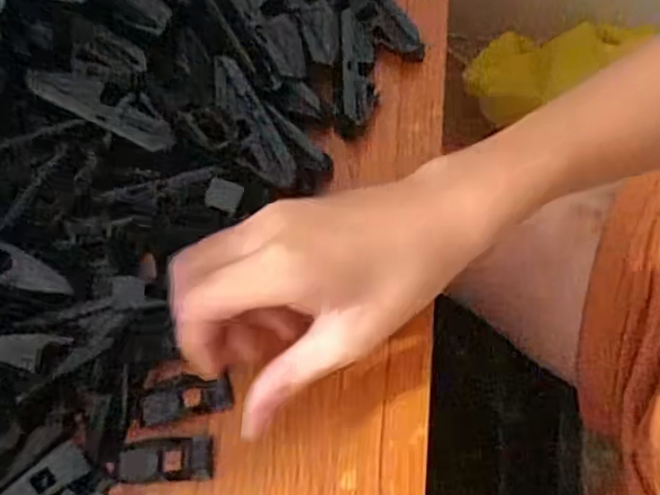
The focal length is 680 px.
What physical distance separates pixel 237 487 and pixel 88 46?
0.211m

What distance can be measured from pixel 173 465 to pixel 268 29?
0.214 metres

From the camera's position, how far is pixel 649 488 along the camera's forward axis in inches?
18.07

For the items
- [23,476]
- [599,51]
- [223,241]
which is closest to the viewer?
[223,241]

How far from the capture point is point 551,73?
908mm

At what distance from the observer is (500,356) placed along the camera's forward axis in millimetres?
580

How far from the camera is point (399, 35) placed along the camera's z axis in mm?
367

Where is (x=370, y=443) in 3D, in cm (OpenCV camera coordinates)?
(1.9, 8.9, 31.1)

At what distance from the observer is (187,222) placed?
33.4 centimetres

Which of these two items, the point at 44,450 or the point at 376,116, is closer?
the point at 44,450

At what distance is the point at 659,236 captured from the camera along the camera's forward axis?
1.628ft

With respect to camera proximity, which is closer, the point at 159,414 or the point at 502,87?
the point at 159,414

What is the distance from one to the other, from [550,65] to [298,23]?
0.648m

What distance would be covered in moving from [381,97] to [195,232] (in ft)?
0.397

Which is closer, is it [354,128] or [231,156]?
[231,156]

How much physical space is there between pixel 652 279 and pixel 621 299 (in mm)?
28

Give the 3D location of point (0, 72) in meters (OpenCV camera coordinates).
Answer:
(-0.147, -0.079, 0.317)

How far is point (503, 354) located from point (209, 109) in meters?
0.363

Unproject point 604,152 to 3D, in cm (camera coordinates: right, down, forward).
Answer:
(12.4, -4.3, 29.7)

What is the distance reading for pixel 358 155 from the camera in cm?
36.3

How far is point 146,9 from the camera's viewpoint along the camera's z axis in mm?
335

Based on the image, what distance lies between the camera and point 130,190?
1.085 ft

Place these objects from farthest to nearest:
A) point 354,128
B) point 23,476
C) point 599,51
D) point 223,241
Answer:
1. point 599,51
2. point 354,128
3. point 23,476
4. point 223,241
